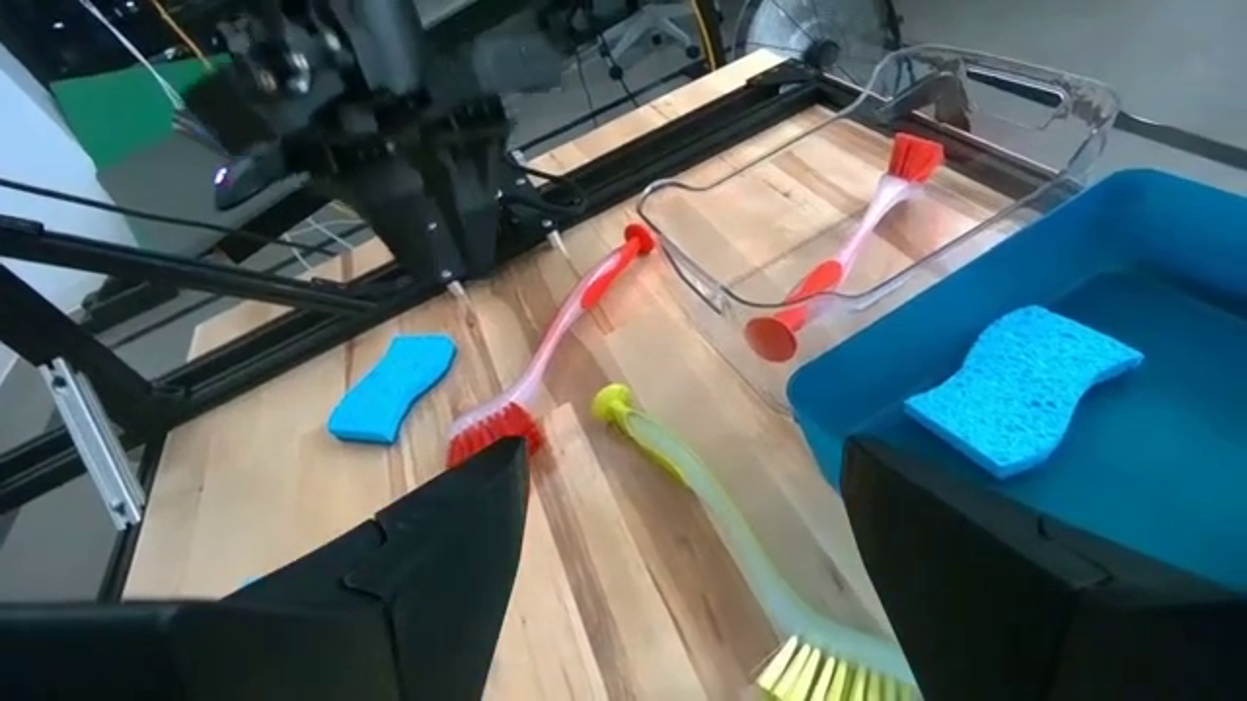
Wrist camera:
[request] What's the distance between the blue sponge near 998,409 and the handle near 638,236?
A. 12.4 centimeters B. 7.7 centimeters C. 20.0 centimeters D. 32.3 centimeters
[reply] D
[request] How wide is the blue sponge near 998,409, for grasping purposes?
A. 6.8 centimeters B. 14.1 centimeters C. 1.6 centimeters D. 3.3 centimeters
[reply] A
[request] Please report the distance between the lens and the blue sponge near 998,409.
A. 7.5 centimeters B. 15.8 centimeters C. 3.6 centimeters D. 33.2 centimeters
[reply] D
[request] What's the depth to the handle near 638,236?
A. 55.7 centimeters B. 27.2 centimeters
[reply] A
